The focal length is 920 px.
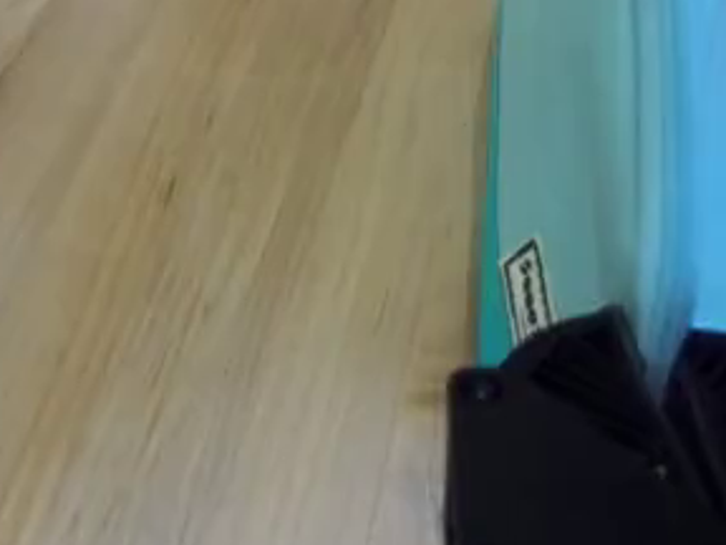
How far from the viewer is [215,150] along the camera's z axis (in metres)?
0.329

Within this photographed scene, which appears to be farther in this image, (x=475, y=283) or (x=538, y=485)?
(x=475, y=283)

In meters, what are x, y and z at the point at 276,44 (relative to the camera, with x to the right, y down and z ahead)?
(-0.032, -0.085, 0.346)

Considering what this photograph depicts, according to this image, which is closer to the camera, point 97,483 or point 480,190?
point 97,483

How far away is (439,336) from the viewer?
0.937 ft

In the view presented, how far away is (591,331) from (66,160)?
23.5cm

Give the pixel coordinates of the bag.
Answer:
[636, 71]

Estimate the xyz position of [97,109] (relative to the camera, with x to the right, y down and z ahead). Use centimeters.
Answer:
(-9.7, -6.0, 34.5)

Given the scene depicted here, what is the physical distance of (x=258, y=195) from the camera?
0.319m

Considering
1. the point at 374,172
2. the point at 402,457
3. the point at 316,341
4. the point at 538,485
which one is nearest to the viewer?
the point at 538,485

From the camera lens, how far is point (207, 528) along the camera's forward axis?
0.272 m

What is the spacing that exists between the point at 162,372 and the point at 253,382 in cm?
3.0

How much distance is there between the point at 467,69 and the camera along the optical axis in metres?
0.328

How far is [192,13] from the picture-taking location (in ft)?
1.177

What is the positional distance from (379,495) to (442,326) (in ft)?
0.181

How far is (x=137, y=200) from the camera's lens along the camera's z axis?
32.5 centimetres

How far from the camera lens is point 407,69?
332mm

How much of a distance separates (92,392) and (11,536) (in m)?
0.047
